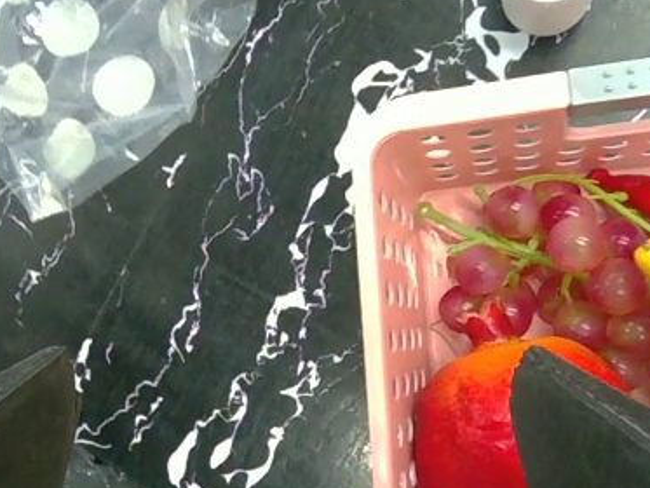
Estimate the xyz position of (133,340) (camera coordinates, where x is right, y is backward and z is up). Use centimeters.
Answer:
(-8.7, -33.7, -4.4)

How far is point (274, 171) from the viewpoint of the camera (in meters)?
0.329

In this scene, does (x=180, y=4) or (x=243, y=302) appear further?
(x=180, y=4)

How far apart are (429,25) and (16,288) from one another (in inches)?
8.82

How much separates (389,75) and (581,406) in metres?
0.229

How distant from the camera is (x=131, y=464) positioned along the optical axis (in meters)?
0.332

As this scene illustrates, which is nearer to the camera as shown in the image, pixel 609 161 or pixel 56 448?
pixel 56 448

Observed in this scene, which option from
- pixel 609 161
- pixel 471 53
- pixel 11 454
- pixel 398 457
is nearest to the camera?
pixel 11 454

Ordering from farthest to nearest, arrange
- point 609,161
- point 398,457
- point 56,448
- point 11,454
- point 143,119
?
point 143,119
point 609,161
point 398,457
point 56,448
point 11,454

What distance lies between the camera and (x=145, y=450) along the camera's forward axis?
13.01 inches

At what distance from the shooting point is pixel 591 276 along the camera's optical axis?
24.5cm

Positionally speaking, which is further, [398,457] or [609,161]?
[609,161]

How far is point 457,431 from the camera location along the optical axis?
0.745 feet

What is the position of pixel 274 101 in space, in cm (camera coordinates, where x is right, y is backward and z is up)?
(-2.2, -33.2, 6.2)

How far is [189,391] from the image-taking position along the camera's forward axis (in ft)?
1.076

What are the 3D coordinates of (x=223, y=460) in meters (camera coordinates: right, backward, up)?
(-0.044, -0.321, -0.093)

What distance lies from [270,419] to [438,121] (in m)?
0.153

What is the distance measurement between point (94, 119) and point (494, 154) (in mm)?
192

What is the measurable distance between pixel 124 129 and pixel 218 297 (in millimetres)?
91

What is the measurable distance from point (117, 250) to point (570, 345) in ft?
0.668

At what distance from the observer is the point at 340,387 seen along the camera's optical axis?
312 millimetres

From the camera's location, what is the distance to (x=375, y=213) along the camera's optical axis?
23.2 centimetres

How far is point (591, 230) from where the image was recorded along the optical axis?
0.244 m
